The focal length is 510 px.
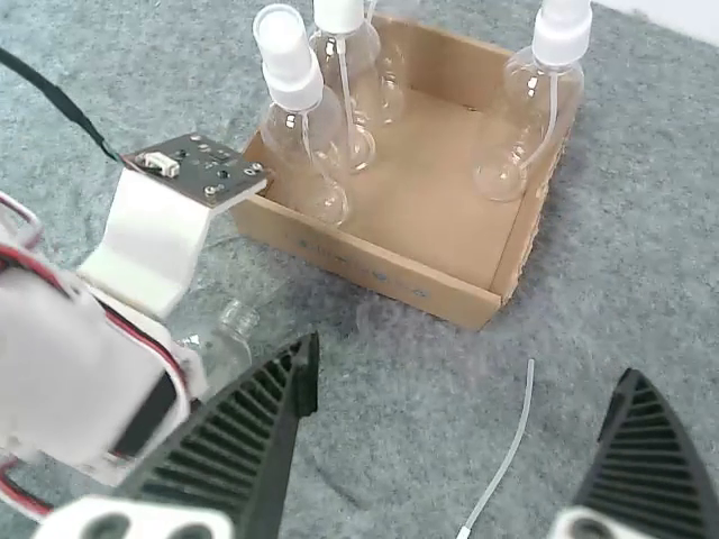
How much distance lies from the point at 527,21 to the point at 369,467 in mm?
351

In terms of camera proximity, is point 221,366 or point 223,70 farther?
point 223,70

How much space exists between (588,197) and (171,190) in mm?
260

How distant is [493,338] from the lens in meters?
0.290

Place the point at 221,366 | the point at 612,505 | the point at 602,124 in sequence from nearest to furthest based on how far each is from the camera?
the point at 612,505 < the point at 221,366 < the point at 602,124

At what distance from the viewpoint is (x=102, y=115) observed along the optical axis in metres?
0.358

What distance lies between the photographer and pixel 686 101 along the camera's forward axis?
0.364 m

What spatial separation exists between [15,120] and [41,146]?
0.035 m

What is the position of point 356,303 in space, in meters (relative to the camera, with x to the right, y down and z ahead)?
(-0.008, 0.019, 0.297)

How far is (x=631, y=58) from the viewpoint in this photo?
382 millimetres

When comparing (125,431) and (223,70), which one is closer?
(125,431)

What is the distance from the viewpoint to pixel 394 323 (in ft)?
0.958

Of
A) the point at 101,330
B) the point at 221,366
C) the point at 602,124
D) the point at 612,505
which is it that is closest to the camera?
the point at 612,505

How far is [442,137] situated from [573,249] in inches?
4.44

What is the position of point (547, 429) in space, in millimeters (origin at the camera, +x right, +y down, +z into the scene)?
(94, 84, 271)

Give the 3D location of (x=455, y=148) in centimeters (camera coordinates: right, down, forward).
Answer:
(5.7, -8.2, 33.9)

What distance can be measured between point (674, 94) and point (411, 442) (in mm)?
311

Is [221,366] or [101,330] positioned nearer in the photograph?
[101,330]

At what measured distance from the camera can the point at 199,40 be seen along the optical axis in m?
0.392

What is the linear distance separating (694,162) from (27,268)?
379 mm

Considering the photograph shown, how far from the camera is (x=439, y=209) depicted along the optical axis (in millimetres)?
321

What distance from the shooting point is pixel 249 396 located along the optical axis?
106 mm

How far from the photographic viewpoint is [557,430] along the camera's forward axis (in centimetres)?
27.1
